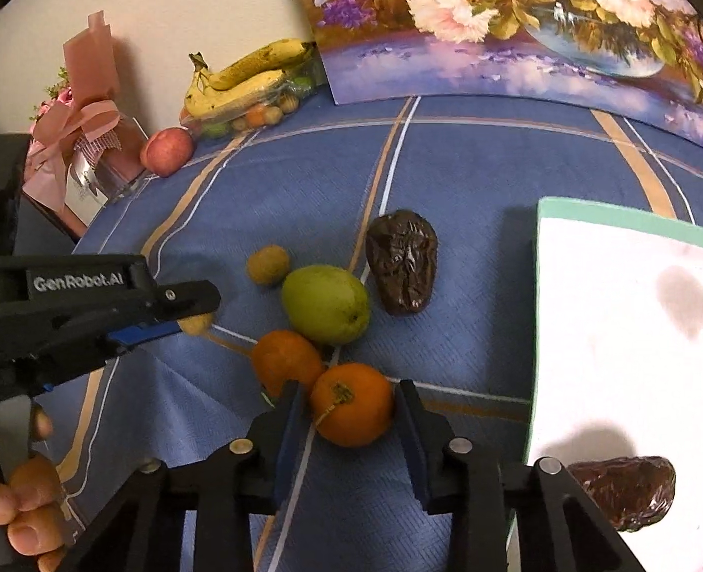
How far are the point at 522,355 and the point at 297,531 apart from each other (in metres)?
0.131

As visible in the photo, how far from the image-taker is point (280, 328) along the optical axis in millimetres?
169

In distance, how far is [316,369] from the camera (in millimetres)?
128

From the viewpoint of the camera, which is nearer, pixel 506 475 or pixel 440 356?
pixel 506 475

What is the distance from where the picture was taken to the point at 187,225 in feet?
0.876

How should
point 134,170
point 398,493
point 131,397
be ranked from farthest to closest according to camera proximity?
point 134,170 → point 131,397 → point 398,493

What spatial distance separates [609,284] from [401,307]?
11.6 cm

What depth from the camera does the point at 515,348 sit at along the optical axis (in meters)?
0.124

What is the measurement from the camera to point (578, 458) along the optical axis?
0.283 ft

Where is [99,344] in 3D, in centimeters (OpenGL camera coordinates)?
(-13.3, -2.8, -11.9)

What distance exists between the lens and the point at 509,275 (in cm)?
14.4

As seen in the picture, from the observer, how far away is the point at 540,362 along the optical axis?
0.093 metres

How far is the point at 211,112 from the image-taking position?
32.7cm

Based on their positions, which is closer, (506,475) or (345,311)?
(506,475)

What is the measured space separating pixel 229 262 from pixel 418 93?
259 mm

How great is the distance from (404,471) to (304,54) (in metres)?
0.410

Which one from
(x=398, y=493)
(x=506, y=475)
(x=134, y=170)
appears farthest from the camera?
(x=134, y=170)

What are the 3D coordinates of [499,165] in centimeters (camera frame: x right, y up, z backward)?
(10.3, 8.6, -18.6)

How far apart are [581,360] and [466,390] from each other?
58 mm

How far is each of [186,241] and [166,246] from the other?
0.031 meters

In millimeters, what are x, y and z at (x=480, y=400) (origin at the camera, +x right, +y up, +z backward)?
(56, -49, -118)

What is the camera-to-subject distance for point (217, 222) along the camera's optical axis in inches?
9.80

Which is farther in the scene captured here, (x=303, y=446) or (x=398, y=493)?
(x=303, y=446)
